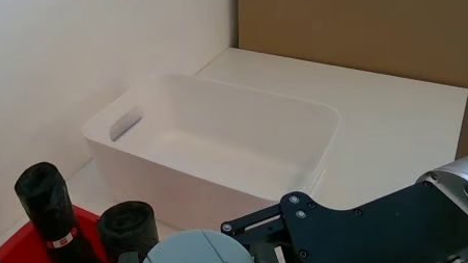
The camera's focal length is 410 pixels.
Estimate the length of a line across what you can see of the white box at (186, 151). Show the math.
Physical size ≈ 30.5 cm
Edge pixels: (83, 129), (317, 180)
Size in the image = √((317 - 83)² + (180 - 129)²) = 239 px
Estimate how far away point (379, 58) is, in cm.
82.3
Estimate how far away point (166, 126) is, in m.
0.687
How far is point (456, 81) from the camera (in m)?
0.769
